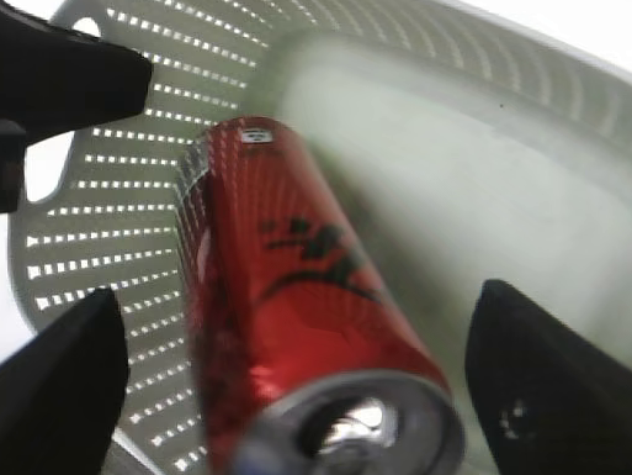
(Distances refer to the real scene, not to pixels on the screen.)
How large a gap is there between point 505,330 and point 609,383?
0.85 inches

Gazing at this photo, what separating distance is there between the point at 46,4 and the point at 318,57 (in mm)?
186

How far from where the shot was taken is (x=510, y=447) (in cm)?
10.6

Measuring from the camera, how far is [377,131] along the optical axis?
10.66 inches

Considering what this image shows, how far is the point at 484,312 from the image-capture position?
112 mm

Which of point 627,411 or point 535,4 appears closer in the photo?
point 627,411

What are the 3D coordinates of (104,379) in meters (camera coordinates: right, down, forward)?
(-0.038, 0.025, 0.109)

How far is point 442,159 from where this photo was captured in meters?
0.260

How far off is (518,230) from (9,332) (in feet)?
1.111

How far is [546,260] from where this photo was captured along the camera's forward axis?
24.8 cm

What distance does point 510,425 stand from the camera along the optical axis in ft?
0.346

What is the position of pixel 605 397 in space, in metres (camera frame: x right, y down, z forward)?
(0.037, 0.021, 0.081)

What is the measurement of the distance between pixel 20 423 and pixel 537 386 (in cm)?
7.3

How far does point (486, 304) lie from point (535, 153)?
152mm

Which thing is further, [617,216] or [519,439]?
[617,216]

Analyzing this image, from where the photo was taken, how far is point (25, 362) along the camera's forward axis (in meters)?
0.090

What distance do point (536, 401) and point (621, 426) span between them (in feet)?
0.069

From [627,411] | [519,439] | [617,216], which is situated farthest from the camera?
[617,216]

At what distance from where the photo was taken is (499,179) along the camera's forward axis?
25.2 centimetres

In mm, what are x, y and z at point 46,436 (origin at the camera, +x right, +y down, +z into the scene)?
(-38, 28, 87)

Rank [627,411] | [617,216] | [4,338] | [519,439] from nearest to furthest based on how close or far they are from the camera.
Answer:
[627,411]
[519,439]
[617,216]
[4,338]

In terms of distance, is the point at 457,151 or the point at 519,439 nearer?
the point at 519,439

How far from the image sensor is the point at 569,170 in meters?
0.241
